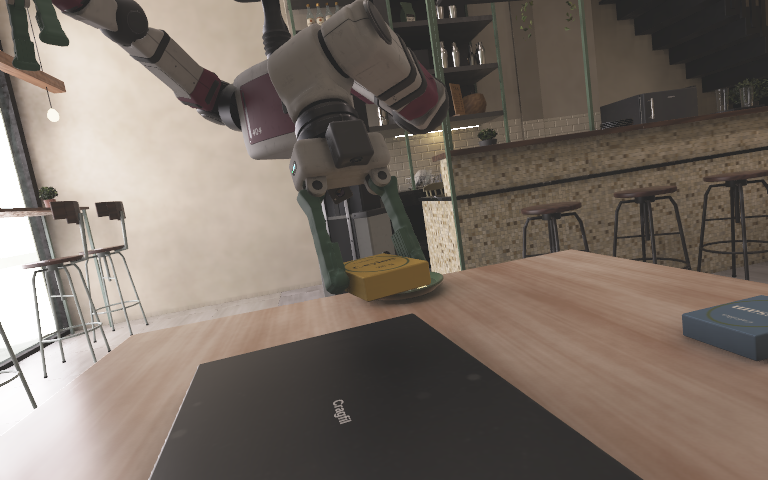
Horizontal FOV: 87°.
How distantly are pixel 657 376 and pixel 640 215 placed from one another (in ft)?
8.596

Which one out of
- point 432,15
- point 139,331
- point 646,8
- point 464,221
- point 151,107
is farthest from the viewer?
point 646,8

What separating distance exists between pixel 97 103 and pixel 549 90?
15.422ft

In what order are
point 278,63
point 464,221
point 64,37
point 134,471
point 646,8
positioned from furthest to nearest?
point 646,8 → point 464,221 → point 64,37 → point 278,63 → point 134,471

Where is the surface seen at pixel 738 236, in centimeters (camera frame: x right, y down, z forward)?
(250.2, -2.5, 288.3)

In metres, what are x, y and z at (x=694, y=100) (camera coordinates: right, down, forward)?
(3.276, -1.472, 4.310)

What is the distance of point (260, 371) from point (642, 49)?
6.195m

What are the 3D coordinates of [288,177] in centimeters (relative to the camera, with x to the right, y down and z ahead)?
(-101.7, -66.6, 435.1)

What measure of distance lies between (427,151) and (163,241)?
2.900 m

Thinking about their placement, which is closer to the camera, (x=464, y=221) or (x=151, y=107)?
(x=464, y=221)

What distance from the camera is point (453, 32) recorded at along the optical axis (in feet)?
13.042

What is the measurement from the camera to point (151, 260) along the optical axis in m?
4.170

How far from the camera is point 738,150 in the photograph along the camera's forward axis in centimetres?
285.5

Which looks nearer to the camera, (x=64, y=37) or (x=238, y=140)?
(x=64, y=37)

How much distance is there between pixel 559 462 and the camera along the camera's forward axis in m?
0.192

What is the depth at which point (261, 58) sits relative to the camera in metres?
4.194

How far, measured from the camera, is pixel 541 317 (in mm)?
443

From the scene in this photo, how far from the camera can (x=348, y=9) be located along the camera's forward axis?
0.371 meters

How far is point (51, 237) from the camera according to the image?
3980 mm

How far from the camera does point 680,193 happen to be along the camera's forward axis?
9.053 feet

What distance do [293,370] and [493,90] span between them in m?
4.675

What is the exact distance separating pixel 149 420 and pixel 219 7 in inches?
185.22

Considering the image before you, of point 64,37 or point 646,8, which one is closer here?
point 64,37
